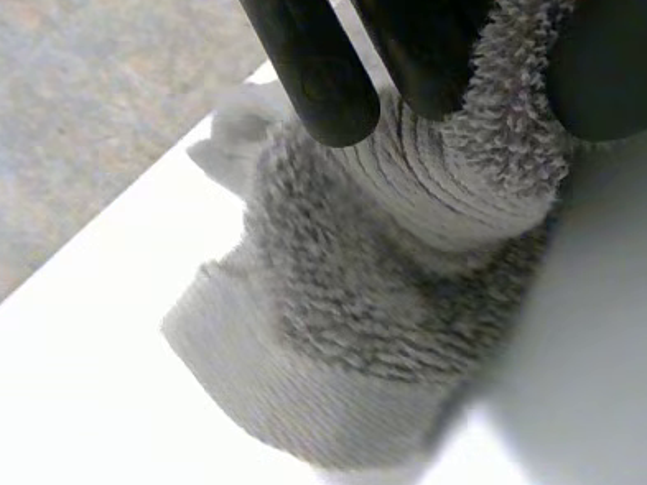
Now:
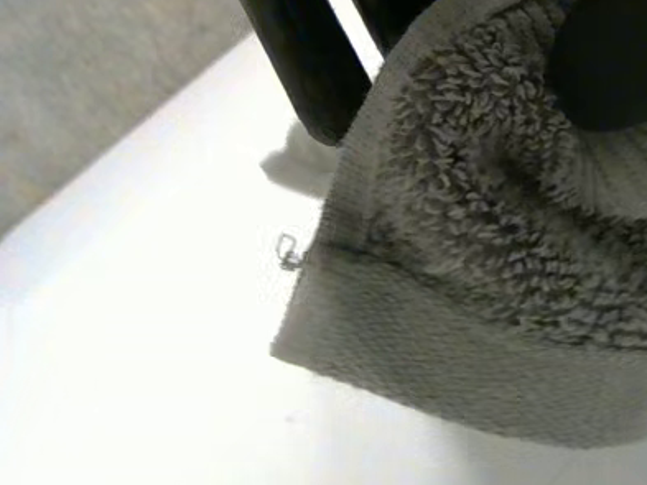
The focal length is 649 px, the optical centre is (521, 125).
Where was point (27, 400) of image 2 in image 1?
out of view
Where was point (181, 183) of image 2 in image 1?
[136, 258]
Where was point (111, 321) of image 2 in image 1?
[33, 430]
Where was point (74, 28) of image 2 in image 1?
[45, 95]
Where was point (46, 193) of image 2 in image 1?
[24, 275]
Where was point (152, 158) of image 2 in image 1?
[120, 231]
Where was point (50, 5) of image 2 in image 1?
[17, 72]
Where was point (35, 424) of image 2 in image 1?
out of view
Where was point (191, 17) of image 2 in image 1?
[172, 75]
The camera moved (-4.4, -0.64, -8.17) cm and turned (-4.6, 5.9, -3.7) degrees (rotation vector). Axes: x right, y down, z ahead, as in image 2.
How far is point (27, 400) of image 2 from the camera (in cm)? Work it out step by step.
Match in image 1: out of view, so can't triangulate
Depth ≈ 39.5 cm
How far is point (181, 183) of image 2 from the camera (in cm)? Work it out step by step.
Match in image 1: (136, 258)
Lens distortion: small
Corrected for the turn = (136, 258) rotated by (4.6, -5.9, 3.7) degrees = (38, 183)
Parallax in x = 38 - 181 = -143 px
Pixels from centre = 38 - 521 = -483 px
Depth = (focal length * move right - pixels from centre * move ahead) / parallax = (649 * (-4.4) - (-483) * (-8.17)) / (-143) = (-2855.6 - 3946.11) / (-143) = -6801.71 / (-143) = 47.6 cm
